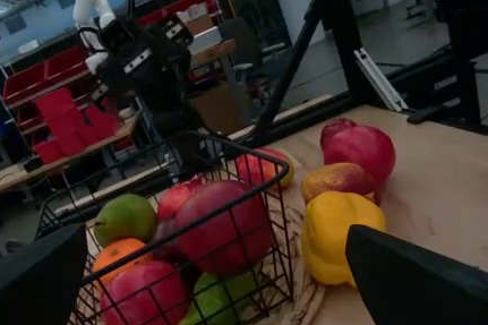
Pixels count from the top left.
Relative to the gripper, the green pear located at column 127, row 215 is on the left.
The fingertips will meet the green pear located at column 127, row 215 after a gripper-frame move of 90 millimeters to the left, 136 millimeters down and 306 millimeters forward.
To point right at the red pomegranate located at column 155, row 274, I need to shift 42 millimeters to the left and 126 millimeters down.
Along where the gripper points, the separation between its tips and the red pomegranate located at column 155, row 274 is 169 millimeters.
